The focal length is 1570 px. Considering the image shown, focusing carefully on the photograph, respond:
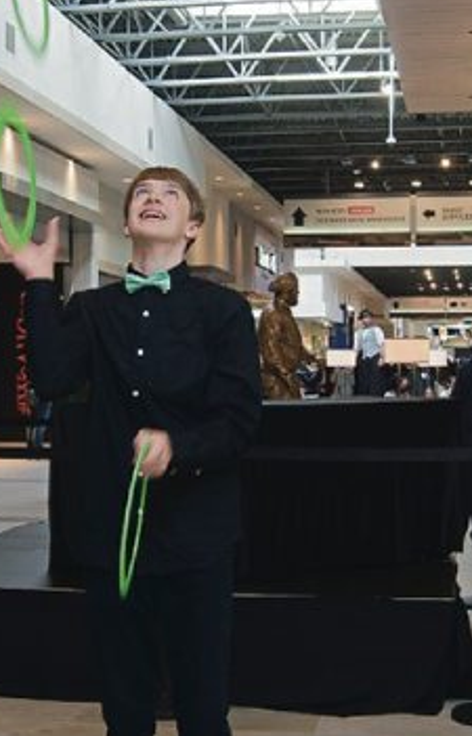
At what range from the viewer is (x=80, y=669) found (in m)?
5.99

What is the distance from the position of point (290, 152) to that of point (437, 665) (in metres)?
32.6

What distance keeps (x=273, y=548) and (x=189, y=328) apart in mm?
2909

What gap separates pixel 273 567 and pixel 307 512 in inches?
10.0

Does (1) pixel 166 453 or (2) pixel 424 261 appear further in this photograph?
(2) pixel 424 261

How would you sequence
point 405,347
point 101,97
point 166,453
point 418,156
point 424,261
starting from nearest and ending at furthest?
point 166,453 < point 101,97 < point 405,347 < point 418,156 < point 424,261

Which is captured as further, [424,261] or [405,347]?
[424,261]

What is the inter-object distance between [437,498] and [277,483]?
0.66m

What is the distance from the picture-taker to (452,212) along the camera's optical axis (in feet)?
124

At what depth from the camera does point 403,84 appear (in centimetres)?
1871

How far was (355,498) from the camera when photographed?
251 inches

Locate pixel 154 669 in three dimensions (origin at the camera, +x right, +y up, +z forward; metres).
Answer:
(-0.19, -0.67, 3.61)

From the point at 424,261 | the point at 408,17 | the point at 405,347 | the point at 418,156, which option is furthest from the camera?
the point at 424,261

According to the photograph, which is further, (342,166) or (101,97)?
(342,166)

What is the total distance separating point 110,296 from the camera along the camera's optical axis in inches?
140

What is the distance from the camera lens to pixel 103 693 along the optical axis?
3526 millimetres

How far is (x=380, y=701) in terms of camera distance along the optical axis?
5.80 metres

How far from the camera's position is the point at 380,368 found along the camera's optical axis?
84.3 ft

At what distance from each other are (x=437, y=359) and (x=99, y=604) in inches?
1701

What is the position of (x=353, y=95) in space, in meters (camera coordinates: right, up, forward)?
(2.09, 4.83, 27.71)

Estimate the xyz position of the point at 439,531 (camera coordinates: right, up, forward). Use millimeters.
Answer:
(807, -643, 6427)

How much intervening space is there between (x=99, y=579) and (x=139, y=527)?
193mm

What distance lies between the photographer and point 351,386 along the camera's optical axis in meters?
28.5
